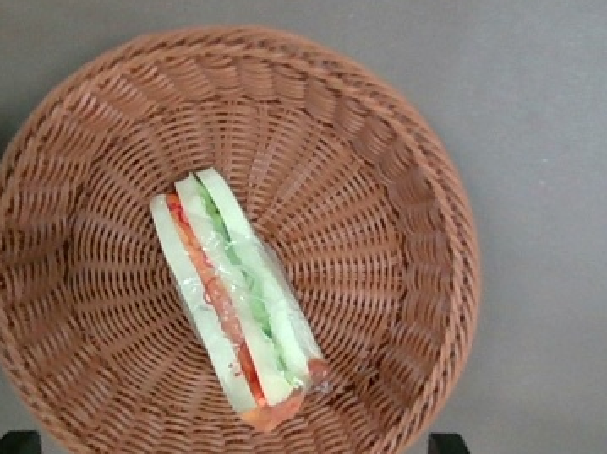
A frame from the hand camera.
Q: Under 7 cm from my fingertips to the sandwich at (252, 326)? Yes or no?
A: No
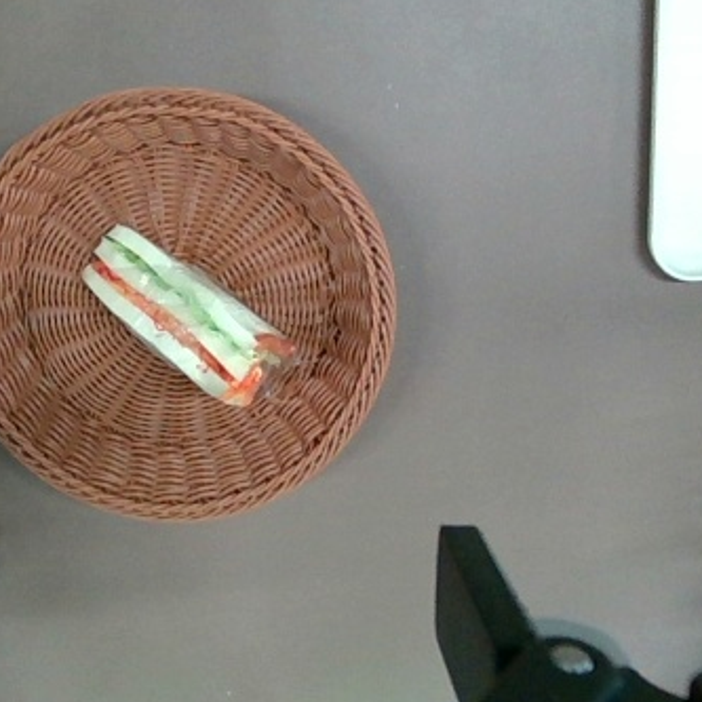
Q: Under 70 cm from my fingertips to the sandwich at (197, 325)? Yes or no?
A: Yes
